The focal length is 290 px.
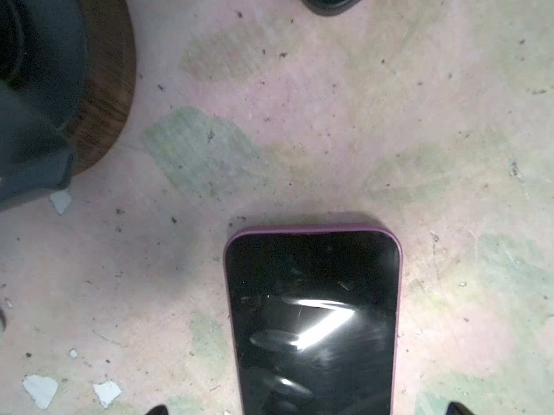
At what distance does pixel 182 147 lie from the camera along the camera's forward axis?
0.392 ft

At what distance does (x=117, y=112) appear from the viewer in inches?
4.58

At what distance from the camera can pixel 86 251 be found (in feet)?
0.44

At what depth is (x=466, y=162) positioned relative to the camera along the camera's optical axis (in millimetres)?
106

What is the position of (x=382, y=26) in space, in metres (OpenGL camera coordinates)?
(0.036, 0.057, -0.102)

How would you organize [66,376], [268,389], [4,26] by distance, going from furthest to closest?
1. [66,376]
2. [268,389]
3. [4,26]

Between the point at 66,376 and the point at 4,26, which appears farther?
the point at 66,376

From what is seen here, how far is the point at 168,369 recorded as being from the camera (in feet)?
0.46

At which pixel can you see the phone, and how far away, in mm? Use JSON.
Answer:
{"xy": [312, 346], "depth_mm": 121}

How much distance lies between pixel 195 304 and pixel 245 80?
89 millimetres

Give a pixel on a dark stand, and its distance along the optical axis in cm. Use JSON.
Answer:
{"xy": [32, 74], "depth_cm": 10.9}

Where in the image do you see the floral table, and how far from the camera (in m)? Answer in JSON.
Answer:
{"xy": [534, 142], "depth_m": 0.102}

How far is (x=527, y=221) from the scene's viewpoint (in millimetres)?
107

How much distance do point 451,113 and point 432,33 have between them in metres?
0.03

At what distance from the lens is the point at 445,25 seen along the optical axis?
0.327 ft

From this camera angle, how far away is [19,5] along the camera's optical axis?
4.22 inches

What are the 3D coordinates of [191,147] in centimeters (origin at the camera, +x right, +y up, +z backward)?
(-3.2, 2.0, -11.9)

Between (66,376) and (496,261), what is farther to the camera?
(66,376)

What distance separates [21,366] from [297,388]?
137 mm

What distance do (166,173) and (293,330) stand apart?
0.258 feet
